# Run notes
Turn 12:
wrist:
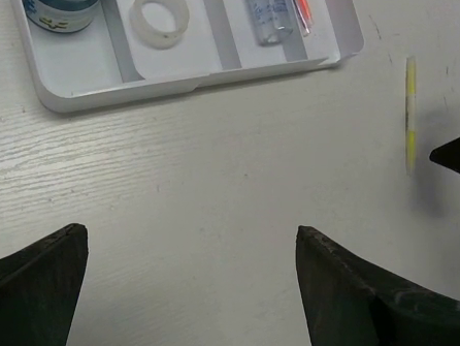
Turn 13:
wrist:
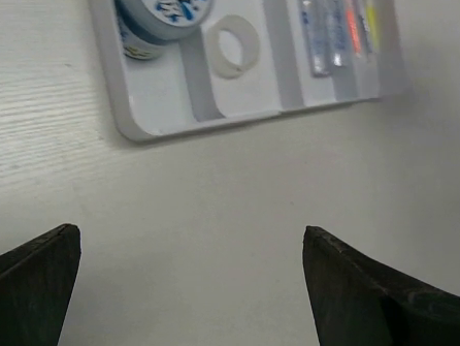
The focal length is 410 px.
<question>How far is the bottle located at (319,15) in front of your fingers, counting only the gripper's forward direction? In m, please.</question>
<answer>0.319 m.</answer>
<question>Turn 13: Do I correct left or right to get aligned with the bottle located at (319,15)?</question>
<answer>Right.</answer>
